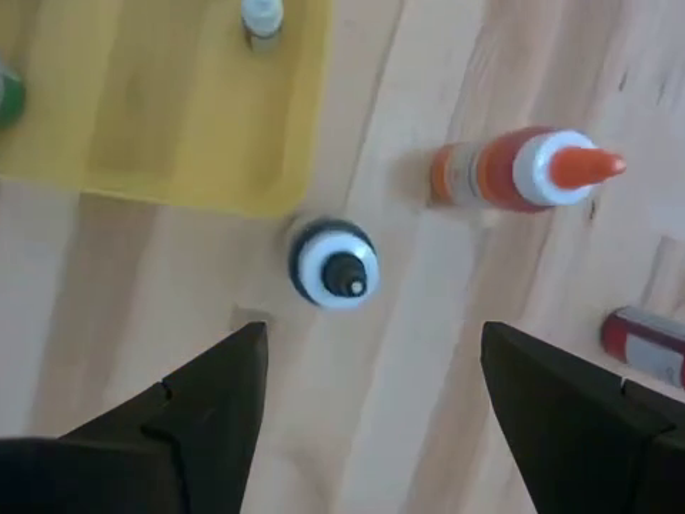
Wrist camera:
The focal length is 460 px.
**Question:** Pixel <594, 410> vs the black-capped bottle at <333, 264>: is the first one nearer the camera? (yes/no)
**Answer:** yes

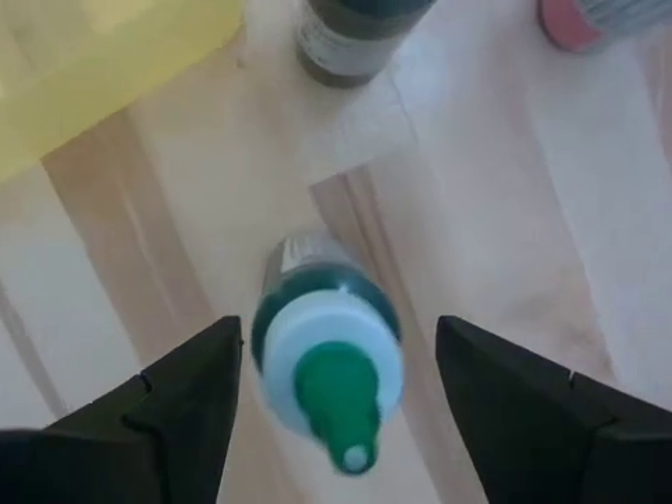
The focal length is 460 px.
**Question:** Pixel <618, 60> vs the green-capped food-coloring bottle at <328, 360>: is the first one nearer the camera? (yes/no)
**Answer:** no

